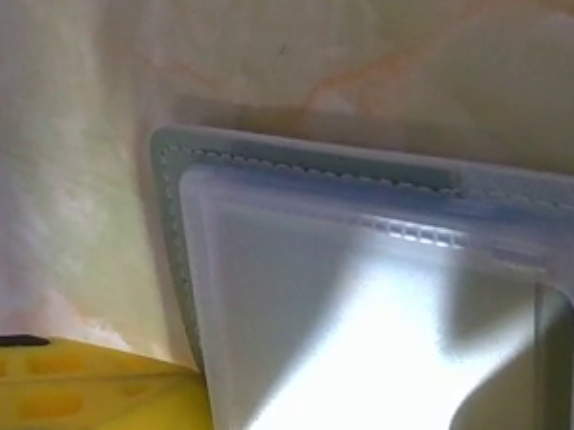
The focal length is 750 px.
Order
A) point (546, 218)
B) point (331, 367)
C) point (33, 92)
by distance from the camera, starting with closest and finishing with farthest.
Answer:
point (546, 218) < point (331, 367) < point (33, 92)

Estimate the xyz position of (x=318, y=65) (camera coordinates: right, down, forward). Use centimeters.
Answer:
(0.5, -2.1, 10.4)

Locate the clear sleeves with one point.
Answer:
(362, 299)

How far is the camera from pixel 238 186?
0.109 m

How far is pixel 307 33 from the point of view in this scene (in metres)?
0.104

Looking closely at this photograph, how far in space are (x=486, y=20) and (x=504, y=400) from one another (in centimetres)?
4.4

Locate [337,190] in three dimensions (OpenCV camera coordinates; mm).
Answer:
(7, -3, 100)

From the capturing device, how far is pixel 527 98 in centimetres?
8.3

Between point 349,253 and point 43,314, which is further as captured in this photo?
point 43,314

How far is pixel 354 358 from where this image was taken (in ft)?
0.331

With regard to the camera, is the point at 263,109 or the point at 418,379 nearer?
the point at 418,379

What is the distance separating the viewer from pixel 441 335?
0.294 ft

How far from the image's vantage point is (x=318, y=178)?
10.6cm

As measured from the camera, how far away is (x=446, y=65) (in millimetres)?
89

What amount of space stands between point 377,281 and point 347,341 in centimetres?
1.2

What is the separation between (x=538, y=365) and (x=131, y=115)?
8.9cm

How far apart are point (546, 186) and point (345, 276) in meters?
0.028

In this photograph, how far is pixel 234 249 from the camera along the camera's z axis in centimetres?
11.1
